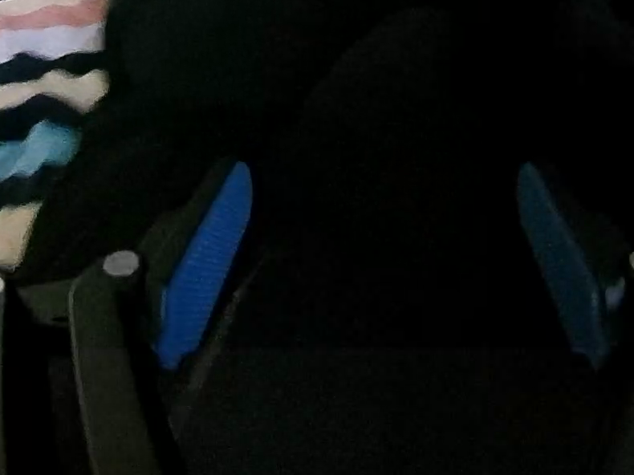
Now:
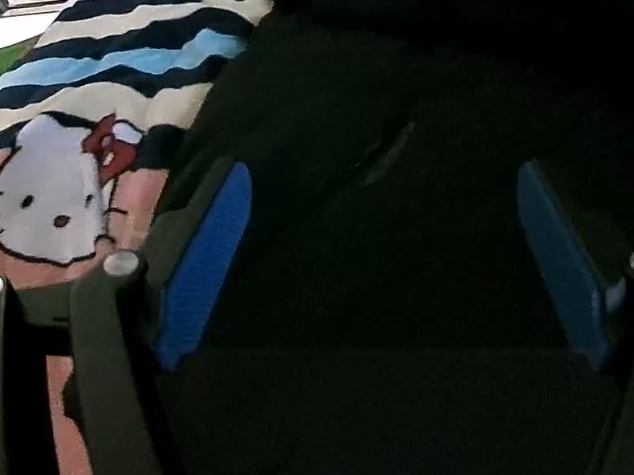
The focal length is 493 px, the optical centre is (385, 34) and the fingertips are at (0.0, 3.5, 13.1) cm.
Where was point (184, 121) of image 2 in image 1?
[15, 259]
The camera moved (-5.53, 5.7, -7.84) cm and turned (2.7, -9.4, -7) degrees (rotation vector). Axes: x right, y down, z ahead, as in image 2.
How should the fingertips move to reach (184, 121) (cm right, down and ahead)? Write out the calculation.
In image 1: (15, 259)
Lens distortion: too large to triangulate
Estimated depth ≈ 31.0 cm
Right of the camera ≈ -13.6 cm
Down from the camera ≈ 5.9 cm
From the fingertips = (right, down, depth) - fingertips = (-13.6, 5.9, 31.0) - (0.0, 3.5, 13.1) = (-13.6, 2.4, 17.9) cm
Between the fingers? no
